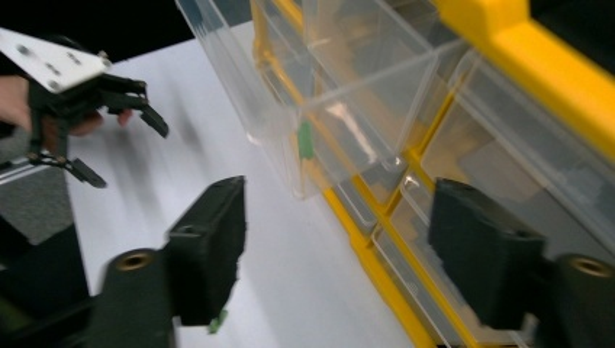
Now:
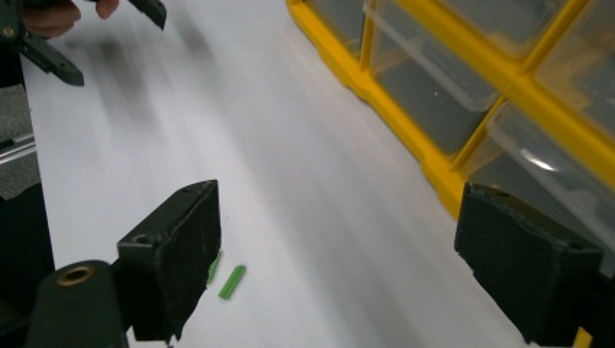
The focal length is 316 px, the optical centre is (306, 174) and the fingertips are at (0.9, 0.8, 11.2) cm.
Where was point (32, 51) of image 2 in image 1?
[74, 170]
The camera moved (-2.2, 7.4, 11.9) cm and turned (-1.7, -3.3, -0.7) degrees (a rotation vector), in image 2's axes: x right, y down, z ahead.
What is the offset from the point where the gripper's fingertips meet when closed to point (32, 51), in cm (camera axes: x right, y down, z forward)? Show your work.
Match in image 1: (74, 170)
Lens distortion: small
Corrected for the turn = (74, 170) rotated by (1.7, 3.3, 0.7) degrees = (101, 158)
Disparity in y = 158 - 51 = 107 px
Pixels from centre = 158 - 174 = -16 px
Depth = (focal length · move down - pixels from centre · move ahead) / disparity = (316 · 7.4 - (-16) · 11.9) / 107 = (2338.4 - (-190.4)) / 107 = 2528.8 / 107 = 23.6 cm
Right of the camera ≈ -20.6 cm
Down from the camera ≈ -9.3 cm
From the fingertips = (right, down, depth) - fingertips = (-20.6, -9.3, 23.6) - (0.9, 0.8, 11.2) = (-21.5, -10.1, 12.4) cm
Between the fingers? no
